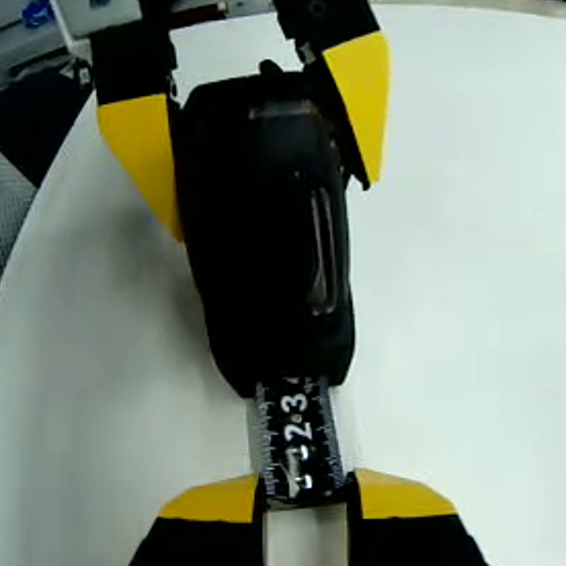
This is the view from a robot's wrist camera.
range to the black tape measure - 5 inches
